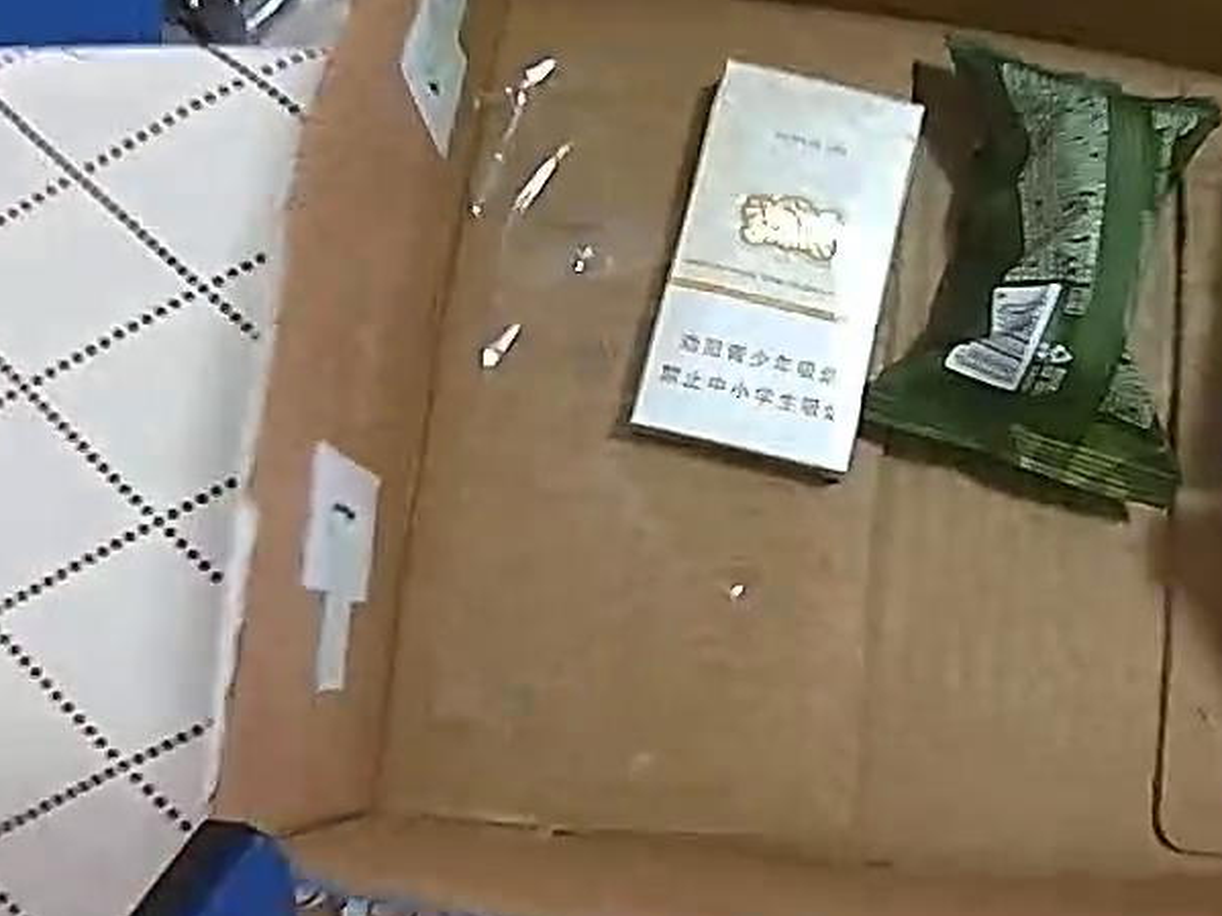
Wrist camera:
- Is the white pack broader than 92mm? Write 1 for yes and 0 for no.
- 0
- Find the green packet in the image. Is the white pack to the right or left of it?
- Left.
